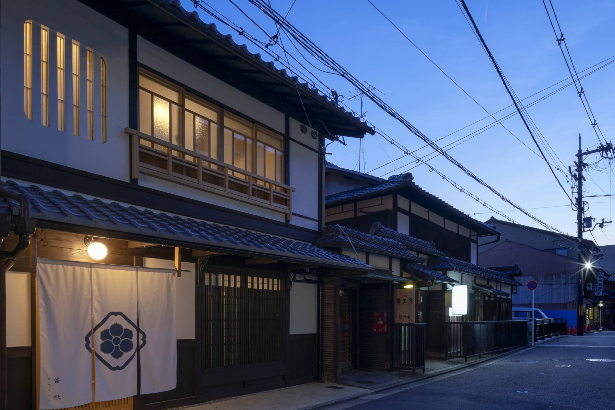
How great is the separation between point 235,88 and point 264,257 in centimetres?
427

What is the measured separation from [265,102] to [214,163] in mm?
2696

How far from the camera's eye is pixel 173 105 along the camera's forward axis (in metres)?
10.0

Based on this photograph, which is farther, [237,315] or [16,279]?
[237,315]

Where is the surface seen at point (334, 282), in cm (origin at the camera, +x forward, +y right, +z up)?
(1319, 74, -208)

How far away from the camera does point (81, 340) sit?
7.39 meters

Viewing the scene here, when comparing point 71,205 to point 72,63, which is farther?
point 72,63

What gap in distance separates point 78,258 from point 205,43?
15.7 ft

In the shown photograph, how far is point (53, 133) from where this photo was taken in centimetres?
771

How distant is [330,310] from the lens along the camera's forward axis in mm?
13115

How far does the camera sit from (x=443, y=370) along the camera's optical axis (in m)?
15.2

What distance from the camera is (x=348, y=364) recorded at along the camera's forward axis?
15.0 meters

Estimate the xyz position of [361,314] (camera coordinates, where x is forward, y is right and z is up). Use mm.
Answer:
(15397, 1689, -3427)

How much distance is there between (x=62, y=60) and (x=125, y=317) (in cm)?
425

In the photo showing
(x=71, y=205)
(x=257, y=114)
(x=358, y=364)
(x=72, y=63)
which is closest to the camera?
(x=71, y=205)

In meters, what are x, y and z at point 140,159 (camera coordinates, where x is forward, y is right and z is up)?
(9.26, -3.10, 0.84)

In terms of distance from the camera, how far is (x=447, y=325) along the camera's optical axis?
1810 centimetres

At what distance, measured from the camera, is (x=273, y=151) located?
503 inches

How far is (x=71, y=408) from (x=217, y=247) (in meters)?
3.34

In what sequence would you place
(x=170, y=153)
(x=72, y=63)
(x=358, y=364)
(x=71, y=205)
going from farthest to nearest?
(x=358, y=364) > (x=170, y=153) > (x=72, y=63) > (x=71, y=205)

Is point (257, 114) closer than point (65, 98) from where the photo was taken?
No

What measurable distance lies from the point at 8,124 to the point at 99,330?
10.7ft

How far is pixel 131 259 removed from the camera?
8.71 meters
